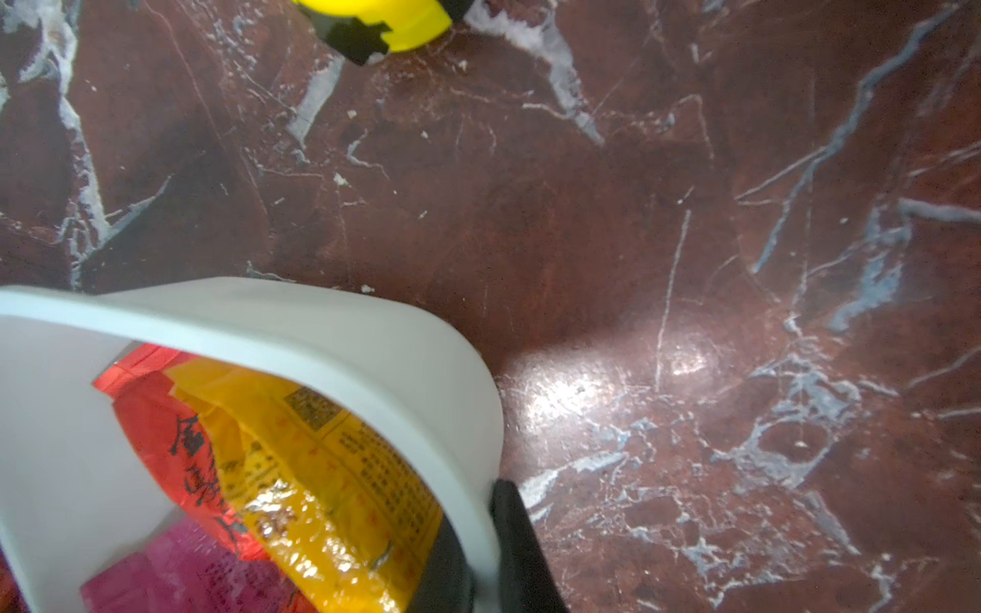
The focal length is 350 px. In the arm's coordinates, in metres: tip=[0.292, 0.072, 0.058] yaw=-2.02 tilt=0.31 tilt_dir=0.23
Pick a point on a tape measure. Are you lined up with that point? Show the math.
Tape measure: at (366, 28)
Going straight down, the gripper lands at: (506, 407)
Gap right in the picture ≈ -0.037 m
Gap up in the picture ≈ 0.116 m
Picture right, in the arm's axes = (cos(yaw), sin(yaw)) = (cos(-2.02), sin(-2.02)) = (-0.434, -0.901)
Picture up, in the arm's axes = (-sin(yaw), cos(yaw)) = (0.901, -0.434)
Move = gap right * picture right + gap up * picture up = -0.037 * (-0.434, -0.901) + 0.116 * (0.901, -0.434) = (0.121, -0.017) m
New position = tip + move = (0.292, 0.072) + (0.121, -0.017) = (0.413, 0.055) m
Length of the move = sqrt(0.121^2 + (-0.017)^2) = 0.122 m
Lined up (within 0.02 m)? 0.122 >= 0.02, so no
